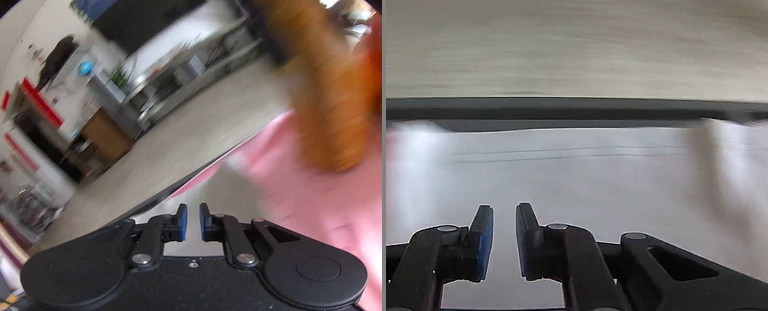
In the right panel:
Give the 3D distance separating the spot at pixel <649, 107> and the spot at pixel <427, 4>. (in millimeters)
Looks like 1353 mm.
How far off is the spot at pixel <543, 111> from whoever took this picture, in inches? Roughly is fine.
Looks like 11 in.
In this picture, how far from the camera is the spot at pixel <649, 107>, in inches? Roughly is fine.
Depth: 11 in.
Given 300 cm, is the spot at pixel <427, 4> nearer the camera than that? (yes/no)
Yes
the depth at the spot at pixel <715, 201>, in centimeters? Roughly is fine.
I'd say 22 cm.
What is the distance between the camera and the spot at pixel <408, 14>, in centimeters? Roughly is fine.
125 cm, roughly.
